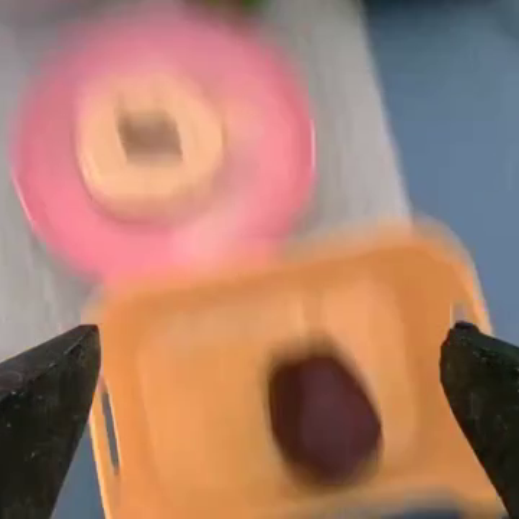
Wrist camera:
Does a 3.4 cm opening suffice to grasp the dark red fruit across its width?
A. No
B. Yes
A. No
